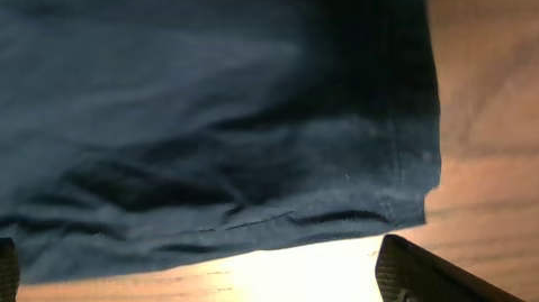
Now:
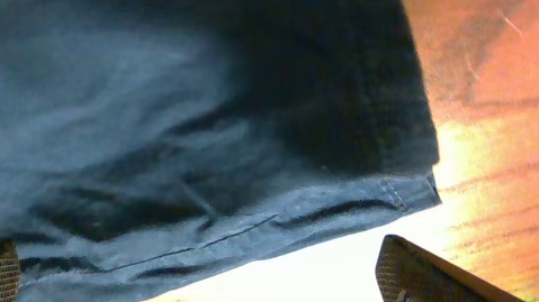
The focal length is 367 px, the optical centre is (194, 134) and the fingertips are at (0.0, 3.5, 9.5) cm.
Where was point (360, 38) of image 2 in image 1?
[395, 77]
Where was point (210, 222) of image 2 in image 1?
[239, 208]
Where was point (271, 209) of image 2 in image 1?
[294, 205]
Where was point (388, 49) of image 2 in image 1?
[416, 88]
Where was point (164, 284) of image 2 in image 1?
[179, 259]
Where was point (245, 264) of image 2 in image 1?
[257, 252]
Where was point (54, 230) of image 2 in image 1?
[87, 197]
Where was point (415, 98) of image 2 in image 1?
[431, 131]
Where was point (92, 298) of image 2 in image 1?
[110, 262]
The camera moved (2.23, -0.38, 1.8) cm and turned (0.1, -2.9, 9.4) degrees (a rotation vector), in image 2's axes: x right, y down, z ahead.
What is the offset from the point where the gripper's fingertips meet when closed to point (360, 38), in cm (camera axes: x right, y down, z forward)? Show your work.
Match in image 1: (395, 77)
Lens distortion: small
With the camera's turn undone = (395, 77) rotated by (-0.1, 2.9, -9.4) degrees = (407, 41)
Shift in x = 407 - 360 = 47 px
Pixels from centre = 407 - 194 = 213 px
Depth = (focal length · move right - pixels from centre · move ahead) / shift = (367 · 2.23 - 213 · 1.8) / 47 = (818.41 - 383.4) / 47 = 435.01 / 47 = 9.3 cm
Right of the camera = (x - centre x) · depth / focal length = (360 - 194) · 9.3 / 367 = 4.2 cm
Down from the camera = (y - centre y) · depth / focal length = (38 - 134) · 9.3 / 367 = -2.4 cm
From the fingertips = (right, down, depth) - fingertips = (4.2, -2.4, 9.3) - (0.0, 3.5, 9.5) = (4.2, -5.9, -0.2) cm
Between the fingers? no
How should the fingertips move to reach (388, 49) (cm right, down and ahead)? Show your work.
Match in image 1: (416, 88)
Lens distortion: small
With the camera's turn undone = (416, 88) rotated by (-0.1, 2.9, -9.4) degrees = (431, 49)
Shift in x = 431 - 388 = 43 px
Pixels from centre = 431 - 194 = 237 px
Depth = (focal length · move right - pixels from centre · move ahead) / shift = (367 · 2.23 - 237 · 1.8) / 43 = (818.41 - 426.6) / 43 = 391.81 / 43 = 9.1 cm
Right of the camera = (x - centre x) · depth / focal length = (388 - 194) · 9.1 / 367 = 4.8 cm
Down from the camera = (y - centre y) · depth / focal length = (49 - 134) · 9.1 / 367 = -2.1 cm
From the fingertips = (right, down, depth) - fingertips = (4.8, -2.1, 9.1) - (0.0, 3.5, 9.5) = (4.8, -5.6, -0.4) cm
Between the fingers? no
